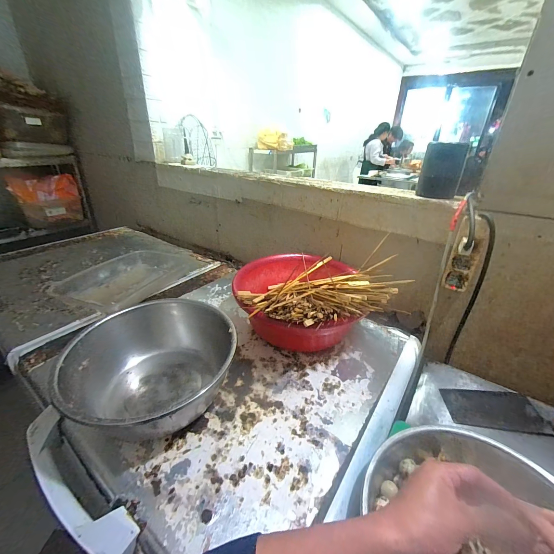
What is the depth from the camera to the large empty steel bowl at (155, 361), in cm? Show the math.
Edges: (54, 369), (229, 369)
True size across the line of sight: about 34.4 cm
Size in pixels = 229 - 54 = 175 px
Focal length: about 270 px
Depth = focal length * true size / size in pixels = 270 * 34.4 / 175 = 53.1 cm
